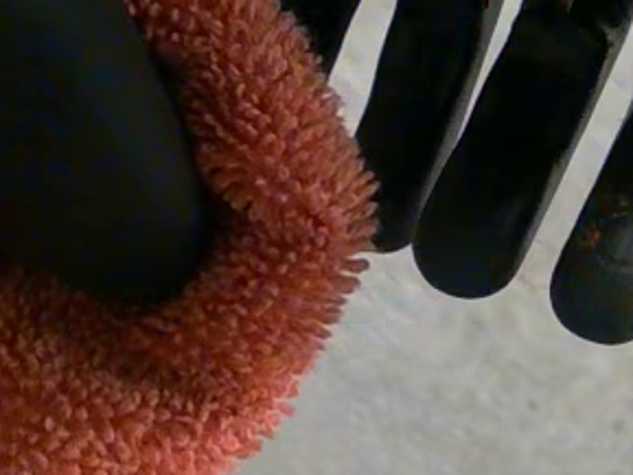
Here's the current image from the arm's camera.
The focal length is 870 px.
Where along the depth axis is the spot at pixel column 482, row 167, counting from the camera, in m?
0.145m
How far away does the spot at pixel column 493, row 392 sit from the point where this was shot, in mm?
646mm
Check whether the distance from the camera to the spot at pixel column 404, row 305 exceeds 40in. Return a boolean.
false
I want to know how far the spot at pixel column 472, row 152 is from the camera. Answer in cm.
14.7cm
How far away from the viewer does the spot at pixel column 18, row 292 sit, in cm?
9.5cm
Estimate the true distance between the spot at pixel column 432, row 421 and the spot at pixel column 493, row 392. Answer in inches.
2.0in
